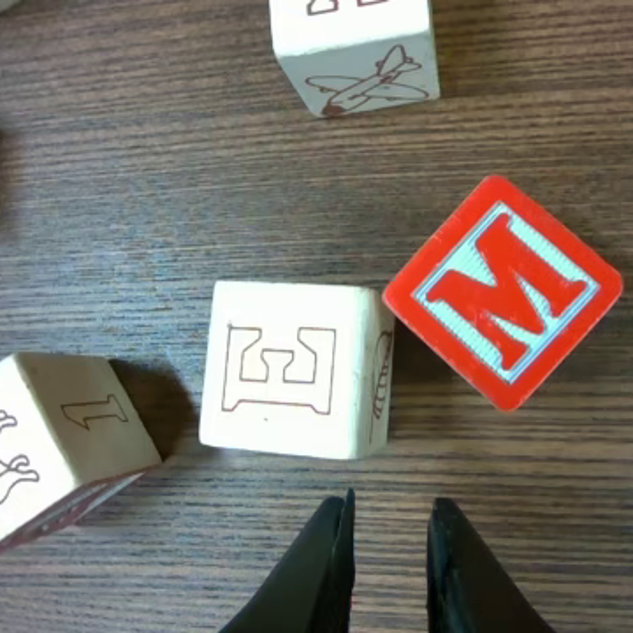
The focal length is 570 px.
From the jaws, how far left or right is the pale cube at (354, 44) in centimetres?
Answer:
left 0.7 cm
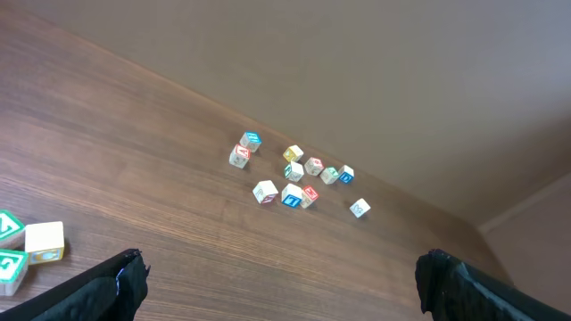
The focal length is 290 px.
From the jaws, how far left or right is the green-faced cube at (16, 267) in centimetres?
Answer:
left 24.5 cm
